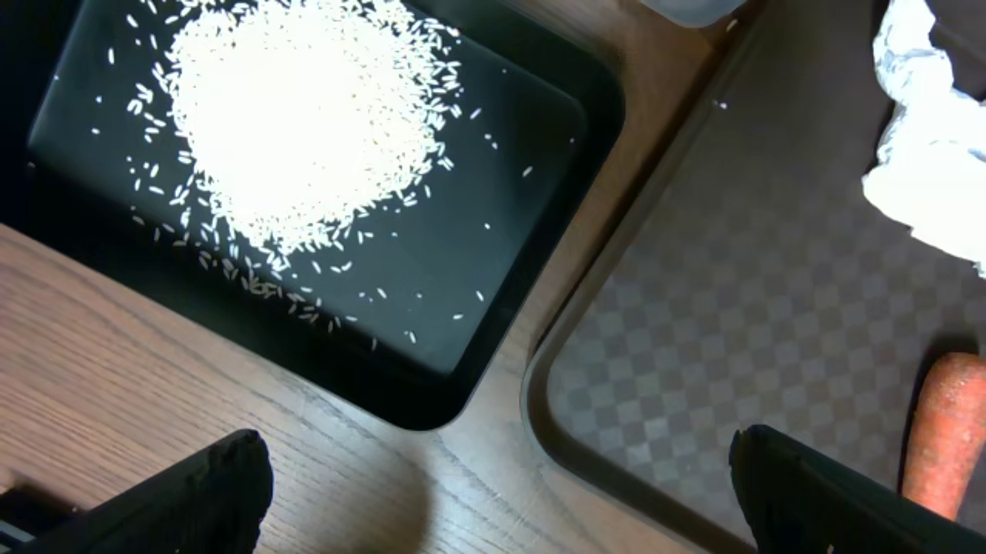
> Lateral shift needed to align the end effector with the black tray located at (546, 93)?
2.4 cm right
> If I want the fingers aimed exactly at the white tissue, how do I shift them without going forward?
21.1 cm right, 0.7 cm up
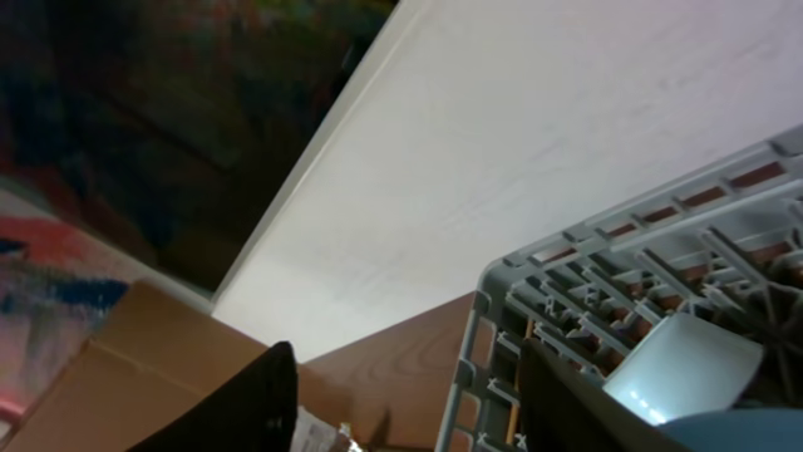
> Lateral shift needed to align the end effector with the grey rack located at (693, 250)?
27.8 cm right
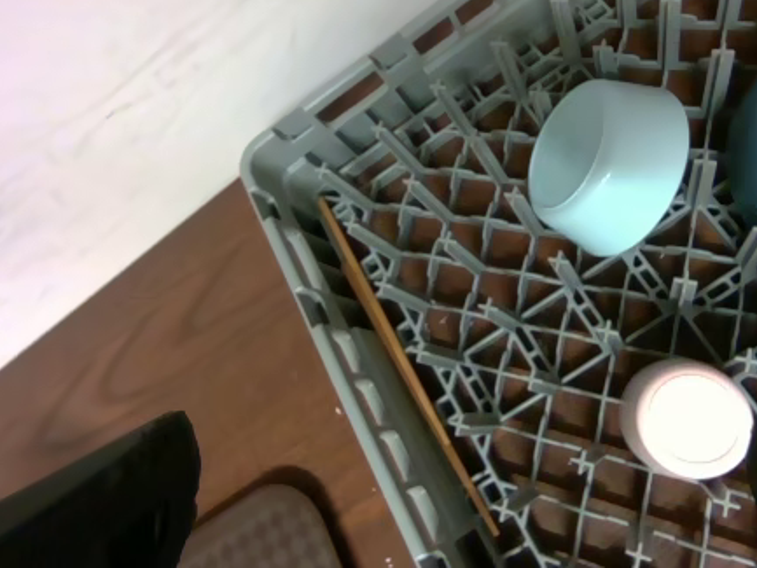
> Lateral shift needed to align the end effector with the grey rack located at (668, 11)?
13.9 cm right
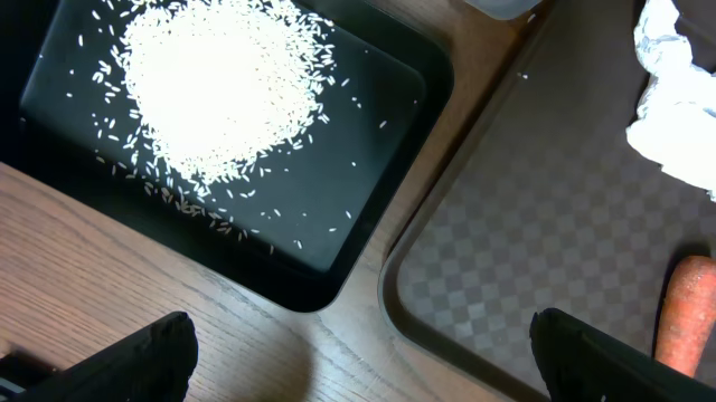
> Lateral shift needed to align the end effector with the white tissue?
21.1 cm right
